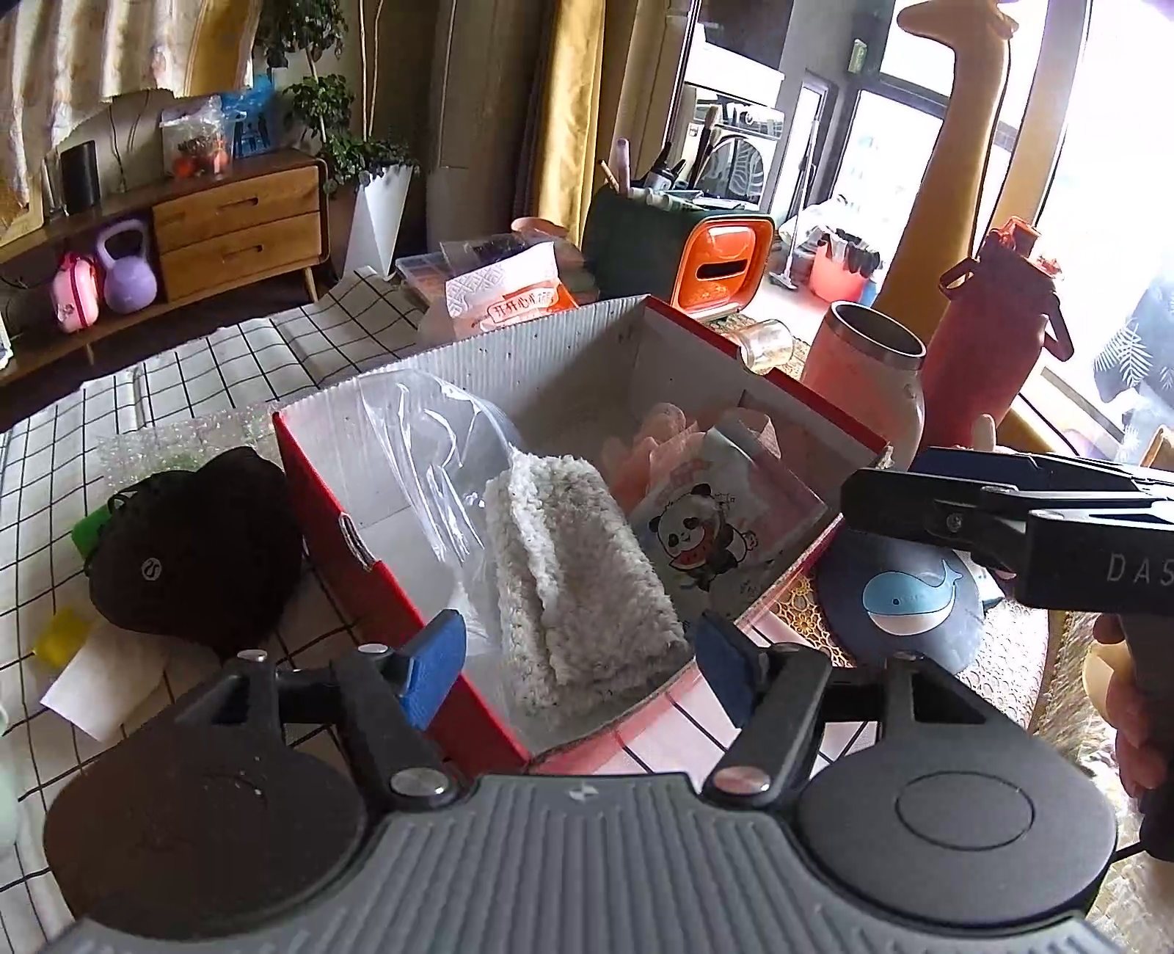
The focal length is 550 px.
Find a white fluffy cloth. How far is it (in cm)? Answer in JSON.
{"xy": [588, 617], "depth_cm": 25.6}
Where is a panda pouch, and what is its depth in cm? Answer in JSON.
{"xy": [719, 528], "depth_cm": 29.1}
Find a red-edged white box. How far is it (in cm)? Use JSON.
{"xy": [577, 379], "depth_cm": 39.9}
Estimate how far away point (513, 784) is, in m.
0.061
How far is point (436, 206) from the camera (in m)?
1.656
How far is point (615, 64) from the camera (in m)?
1.313
